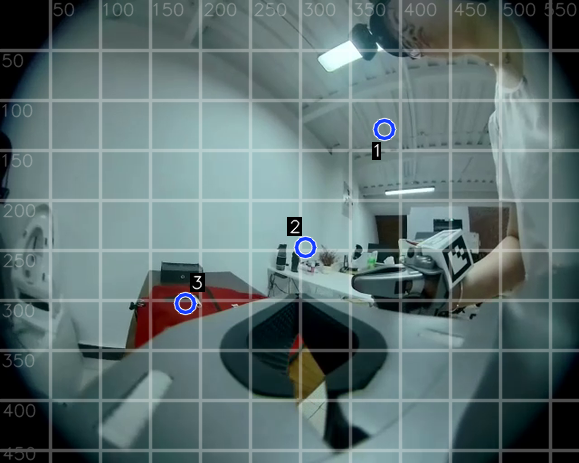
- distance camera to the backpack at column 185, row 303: 25 cm.
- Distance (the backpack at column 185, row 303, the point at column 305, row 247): 155 cm.
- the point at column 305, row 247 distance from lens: 174 cm.
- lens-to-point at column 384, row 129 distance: 161 cm.
